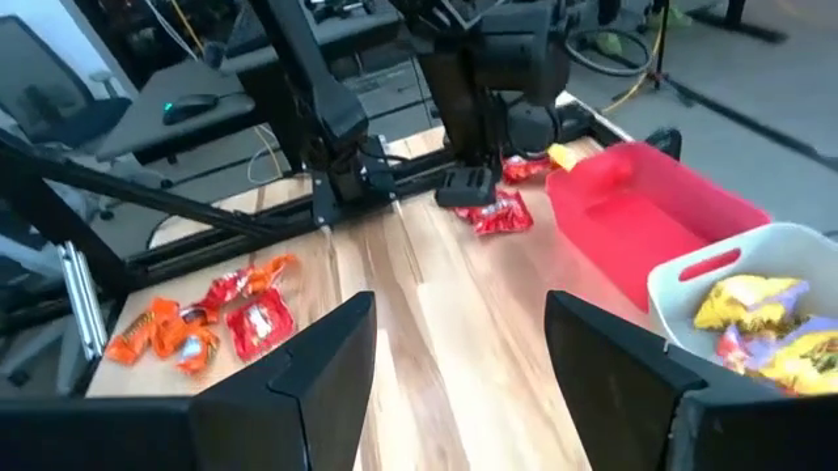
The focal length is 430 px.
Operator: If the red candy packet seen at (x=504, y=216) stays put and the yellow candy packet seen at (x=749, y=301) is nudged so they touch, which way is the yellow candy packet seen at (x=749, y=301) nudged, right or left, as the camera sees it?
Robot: Left.
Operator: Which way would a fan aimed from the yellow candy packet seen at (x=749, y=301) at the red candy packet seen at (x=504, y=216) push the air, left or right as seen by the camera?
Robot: Left.
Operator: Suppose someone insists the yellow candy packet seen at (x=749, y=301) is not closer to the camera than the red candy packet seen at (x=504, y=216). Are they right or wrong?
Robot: Wrong.
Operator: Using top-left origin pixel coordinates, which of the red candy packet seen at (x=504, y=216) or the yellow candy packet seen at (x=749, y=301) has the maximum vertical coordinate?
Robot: The yellow candy packet.
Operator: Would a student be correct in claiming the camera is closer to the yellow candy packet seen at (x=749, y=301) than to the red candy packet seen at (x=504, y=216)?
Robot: Yes.
